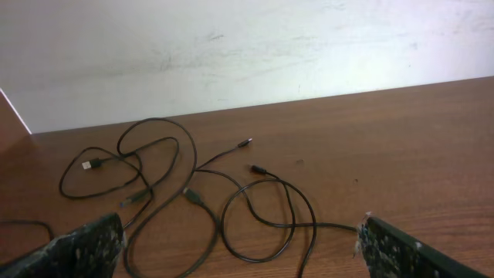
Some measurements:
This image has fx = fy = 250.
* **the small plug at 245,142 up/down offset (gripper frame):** down: 14 cm
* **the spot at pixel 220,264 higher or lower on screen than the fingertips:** lower
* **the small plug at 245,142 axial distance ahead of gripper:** 35 cm
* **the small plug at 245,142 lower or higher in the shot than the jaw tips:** higher
